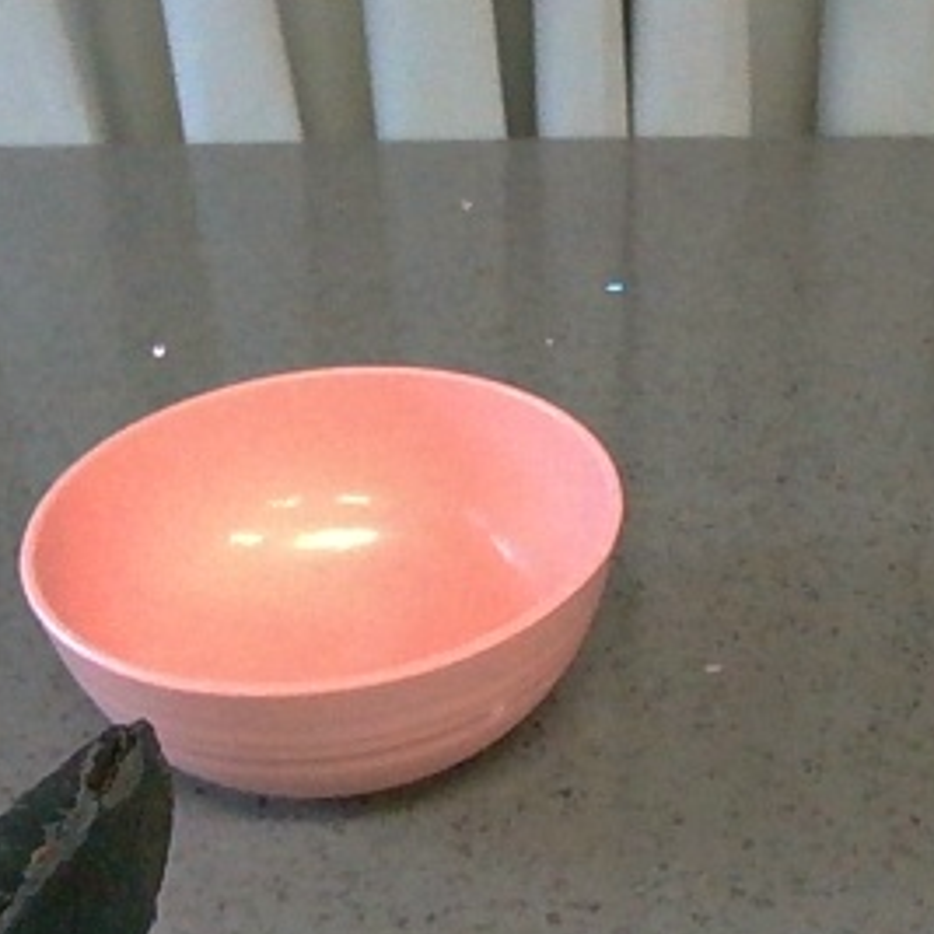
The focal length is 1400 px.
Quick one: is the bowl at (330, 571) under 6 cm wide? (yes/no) No.
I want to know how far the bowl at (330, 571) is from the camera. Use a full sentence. Relative to the camera, the bowl at (330, 571) sits at a depth of 37.8 cm.
